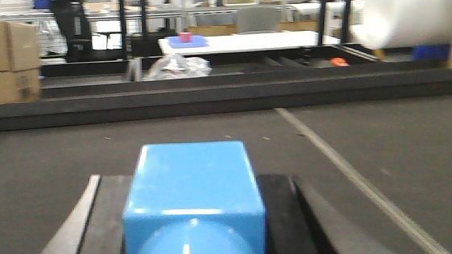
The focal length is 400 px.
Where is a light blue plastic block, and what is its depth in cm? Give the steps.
Position in the image: (194, 217)
Opposite edges: (124, 222), (265, 222)
Apparent span = 265 - 124 = 141 px
Actual span ~ 2.8 cm
Depth = focal length * actual span / apparent span = 400 * 2.8 / 141 = 7.9 cm
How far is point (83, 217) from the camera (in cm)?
9.7
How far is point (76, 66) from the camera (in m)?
1.898
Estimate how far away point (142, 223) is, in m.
0.081
